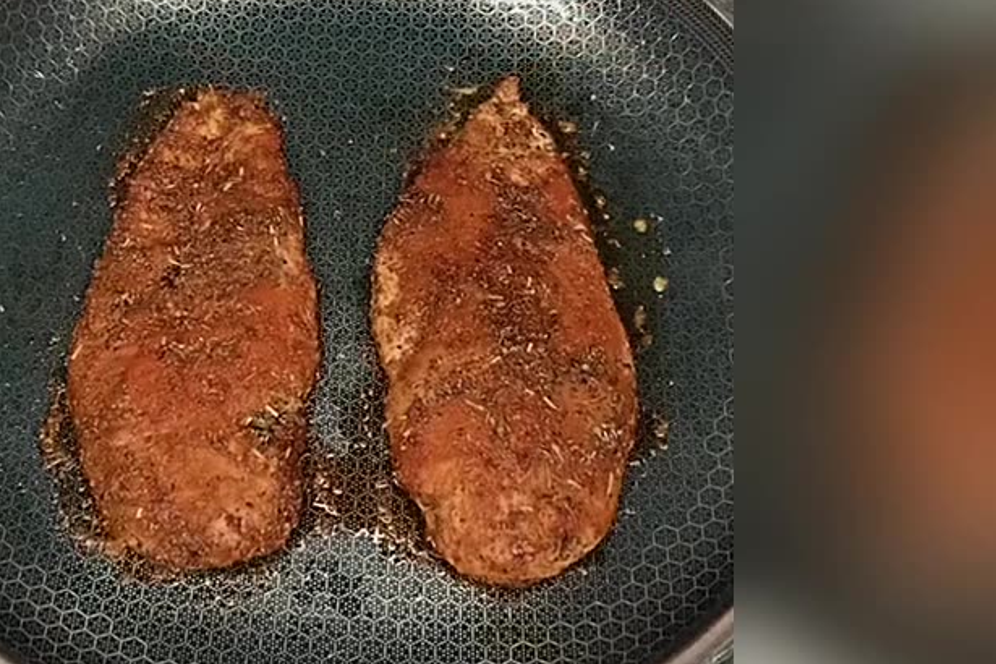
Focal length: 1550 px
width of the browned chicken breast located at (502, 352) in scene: 3in
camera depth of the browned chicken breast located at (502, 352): 19in
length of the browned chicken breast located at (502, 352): 6in
